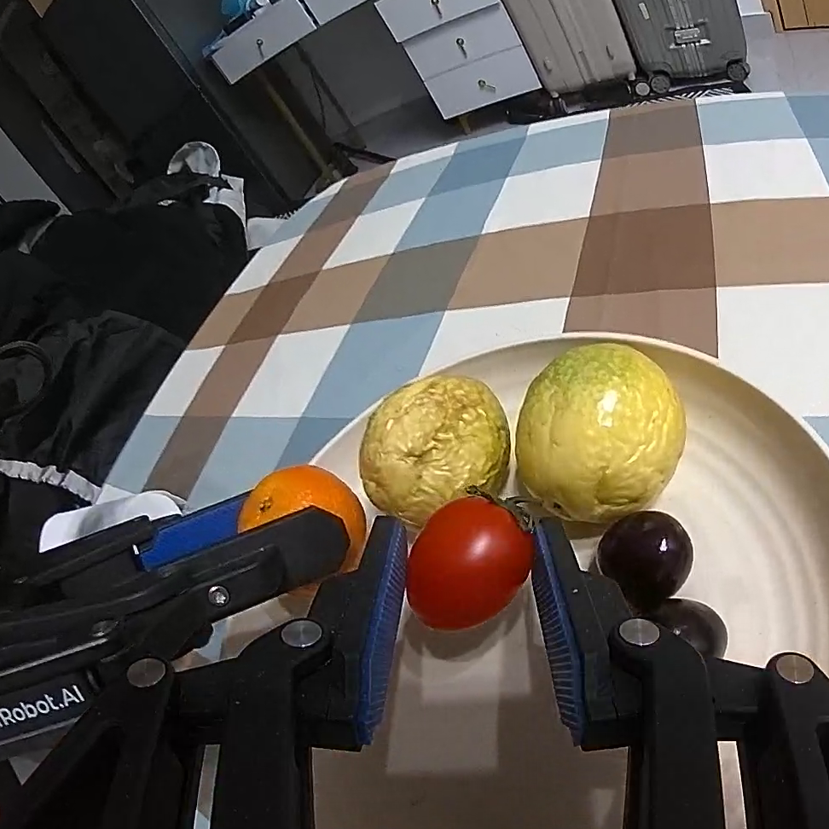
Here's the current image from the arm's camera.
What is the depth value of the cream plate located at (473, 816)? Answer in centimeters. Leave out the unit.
12.5
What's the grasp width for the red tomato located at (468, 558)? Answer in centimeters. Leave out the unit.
2.9
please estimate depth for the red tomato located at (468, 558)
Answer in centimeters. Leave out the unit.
12.4
